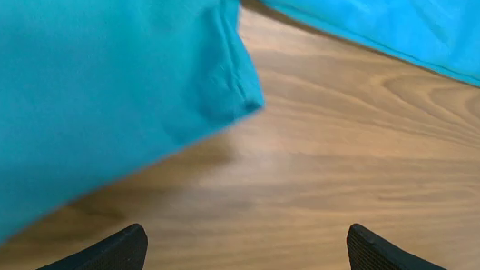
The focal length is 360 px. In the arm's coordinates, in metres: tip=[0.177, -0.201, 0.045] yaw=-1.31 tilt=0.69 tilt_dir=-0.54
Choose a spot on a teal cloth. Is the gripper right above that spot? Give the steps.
Teal cloth: at (102, 68)
Where the gripper would land: (210, 201)
Error right in the picture ≈ -0.039 m
Error up in the picture ≈ 0.065 m
Picture right, in the arm's axes = (cos(yaw), sin(yaw)) = (cos(-1.31), sin(-1.31)) = (0.258, -0.966)
Picture up, in the arm's axes = (-sin(yaw), cos(yaw)) = (0.966, 0.258)
Move = error right × picture right + error up × picture up = -0.039 × (0.258, -0.966) + 0.065 × (0.966, 0.258) = (0.053, 0.054) m
Goal = tip + move = (0.177, -0.201) + (0.053, 0.054) = (0.230, -0.147) m
Length of the move = √(0.053² + 0.054²) = 0.076 m
Lined up (within 0.02 m)? 0.076 ≥ 0.02, so no
